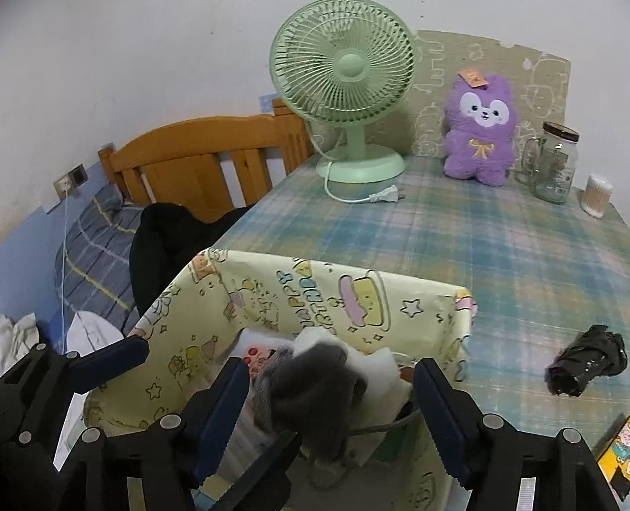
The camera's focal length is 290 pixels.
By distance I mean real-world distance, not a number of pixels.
[INFO] Euclidean distance the spot at [511, 247] to the spot at [282, 241]: 12.0 in.
[INFO] depth at the spot at [454, 334]: 5.4 in.
[INFO] the spot at [454, 334] → the spot at [169, 260] length: 28.9 in.
[INFO] the spot at [169, 260] behind the spot at [497, 172] (depth): 10.8 in.
[INFO] depth of the spot at [212, 149]: 29.6 in.
[INFO] the spot at [511, 247] distance to camera: 12.5 in.
